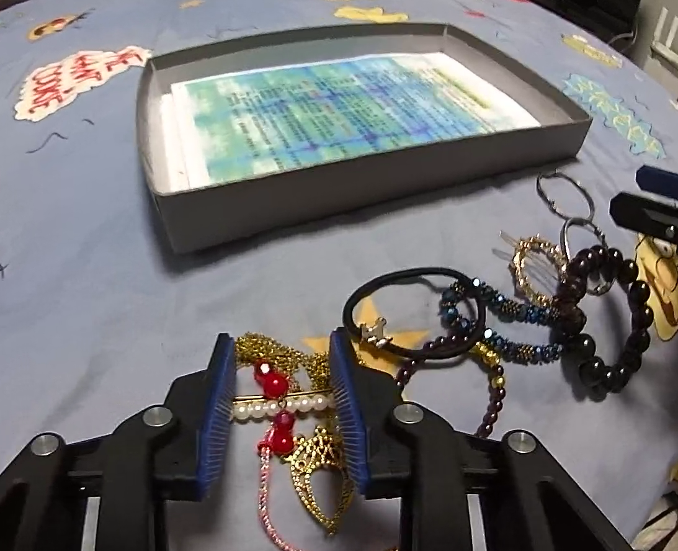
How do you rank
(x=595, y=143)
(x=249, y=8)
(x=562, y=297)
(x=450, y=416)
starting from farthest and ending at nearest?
(x=249, y=8) → (x=595, y=143) → (x=562, y=297) → (x=450, y=416)

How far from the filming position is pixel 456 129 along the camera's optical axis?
250 mm

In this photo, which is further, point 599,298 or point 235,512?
point 599,298

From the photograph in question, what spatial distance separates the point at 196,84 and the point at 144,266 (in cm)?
18.3

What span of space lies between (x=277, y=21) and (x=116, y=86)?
217mm

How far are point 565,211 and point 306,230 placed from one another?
16.2cm

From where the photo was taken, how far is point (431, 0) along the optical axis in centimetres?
51.4

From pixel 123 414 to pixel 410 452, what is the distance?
4.03 inches

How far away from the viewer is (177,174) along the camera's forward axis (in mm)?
197

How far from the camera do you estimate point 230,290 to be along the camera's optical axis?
0.16m

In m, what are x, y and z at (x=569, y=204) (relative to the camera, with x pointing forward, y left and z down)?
(0.211, -0.150, -0.042)

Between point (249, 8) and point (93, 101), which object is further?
point (249, 8)

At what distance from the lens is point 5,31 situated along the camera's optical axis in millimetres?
386

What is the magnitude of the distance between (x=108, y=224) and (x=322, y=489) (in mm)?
166

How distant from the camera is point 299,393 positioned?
0.442 feet

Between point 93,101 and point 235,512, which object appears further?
point 93,101

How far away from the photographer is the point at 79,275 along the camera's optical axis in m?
0.15

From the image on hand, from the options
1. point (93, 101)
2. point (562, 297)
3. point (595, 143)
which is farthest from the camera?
point (595, 143)

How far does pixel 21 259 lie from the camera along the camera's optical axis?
0.15m

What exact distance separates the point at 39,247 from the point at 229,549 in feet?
0.58

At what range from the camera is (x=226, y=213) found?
154 millimetres

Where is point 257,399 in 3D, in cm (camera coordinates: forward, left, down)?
(13.0, 2.8, 4.5)

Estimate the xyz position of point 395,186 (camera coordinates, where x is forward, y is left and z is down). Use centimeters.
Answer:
(18.4, -2.9, -4.3)
